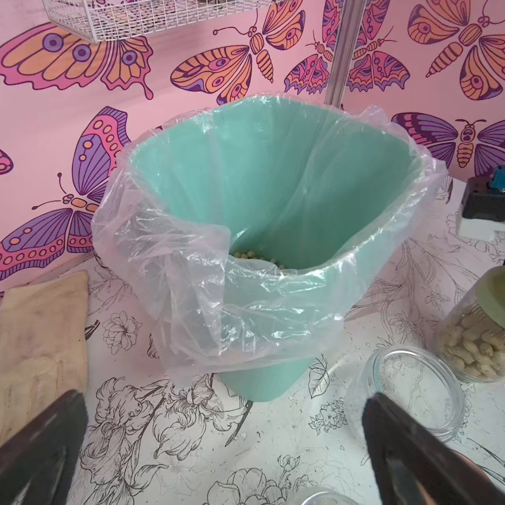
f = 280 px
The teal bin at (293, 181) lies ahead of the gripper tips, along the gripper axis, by 295 millimeters.
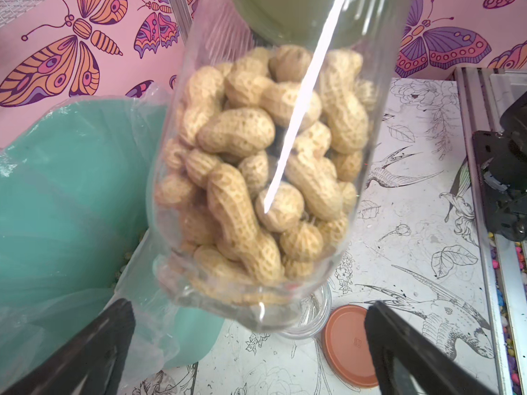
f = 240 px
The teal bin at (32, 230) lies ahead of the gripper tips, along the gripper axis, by 144 millimeters.
